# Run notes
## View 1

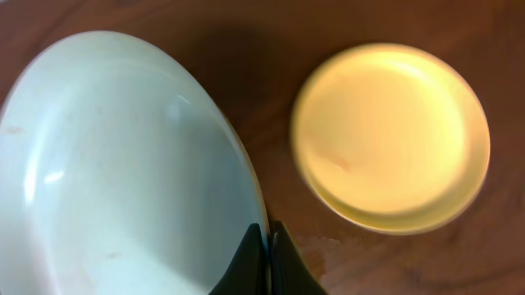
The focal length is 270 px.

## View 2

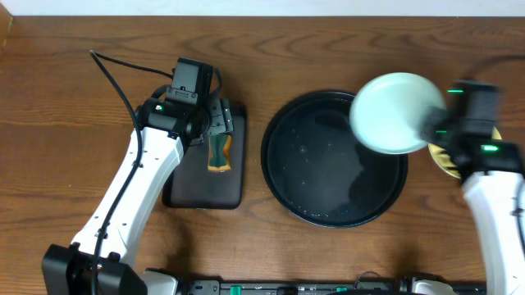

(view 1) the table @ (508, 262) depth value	24.7 centimeters
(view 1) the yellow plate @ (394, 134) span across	19.8 centimeters
